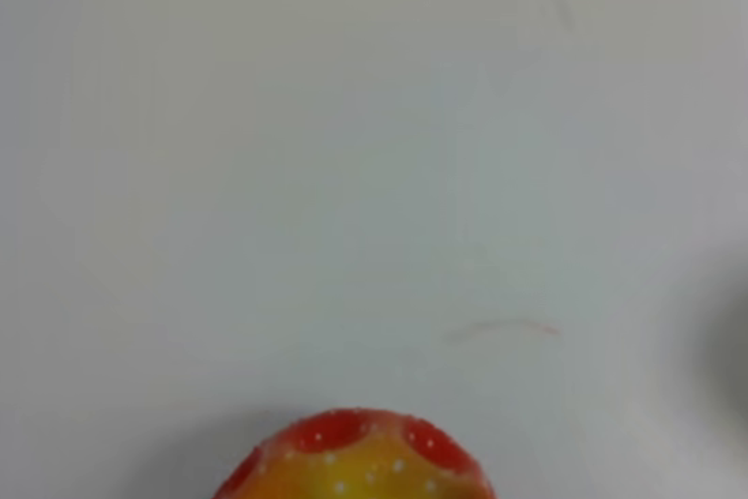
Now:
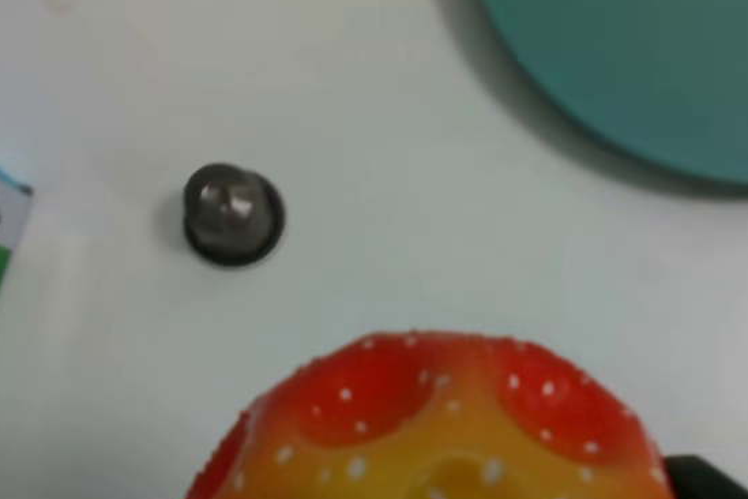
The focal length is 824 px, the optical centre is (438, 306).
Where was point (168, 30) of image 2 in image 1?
out of view
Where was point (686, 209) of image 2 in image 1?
out of view
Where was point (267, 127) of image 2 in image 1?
out of view
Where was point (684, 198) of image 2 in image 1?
out of view
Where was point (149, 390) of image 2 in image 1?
out of view
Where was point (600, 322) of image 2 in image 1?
out of view
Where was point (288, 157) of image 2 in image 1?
out of view
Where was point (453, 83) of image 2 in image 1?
out of view
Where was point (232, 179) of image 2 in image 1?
out of view
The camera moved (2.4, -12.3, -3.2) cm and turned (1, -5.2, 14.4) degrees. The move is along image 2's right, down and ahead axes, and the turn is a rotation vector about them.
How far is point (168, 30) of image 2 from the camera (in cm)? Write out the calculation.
Match in image 1: out of view, so can't triangulate
Depth ≈ 29.3 cm
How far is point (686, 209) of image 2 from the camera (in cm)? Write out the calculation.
Match in image 1: out of view, so can't triangulate
Depth ≈ 27.9 cm
